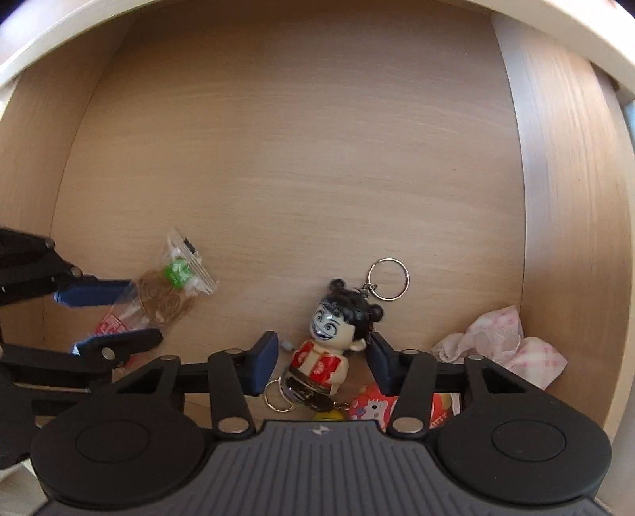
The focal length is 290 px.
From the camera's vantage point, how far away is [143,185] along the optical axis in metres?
0.188

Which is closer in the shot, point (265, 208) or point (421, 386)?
point (421, 386)

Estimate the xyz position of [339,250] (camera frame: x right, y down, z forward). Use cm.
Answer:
(1.0, -1.0, 18.2)

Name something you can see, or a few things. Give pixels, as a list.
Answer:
- open drawer (564, 206)
- doll keychain (331, 337)
- red charm (373, 409)

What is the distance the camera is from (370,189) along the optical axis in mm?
183

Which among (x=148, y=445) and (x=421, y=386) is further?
(x=421, y=386)

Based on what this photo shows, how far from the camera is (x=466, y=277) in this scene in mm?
178

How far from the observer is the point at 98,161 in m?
0.190

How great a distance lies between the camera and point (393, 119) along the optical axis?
0.601 ft

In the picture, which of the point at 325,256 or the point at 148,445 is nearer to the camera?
the point at 148,445

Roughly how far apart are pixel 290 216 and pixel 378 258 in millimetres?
61

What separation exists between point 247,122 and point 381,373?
18.0 centimetres

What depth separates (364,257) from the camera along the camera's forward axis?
0.595ft

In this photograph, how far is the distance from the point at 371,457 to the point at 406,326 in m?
0.140

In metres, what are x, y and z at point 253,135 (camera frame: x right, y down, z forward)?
(-0.047, -0.089, 0.185)

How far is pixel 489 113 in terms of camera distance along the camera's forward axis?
18.0 cm

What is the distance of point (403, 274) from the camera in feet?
0.590

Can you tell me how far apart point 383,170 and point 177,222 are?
0.144 m
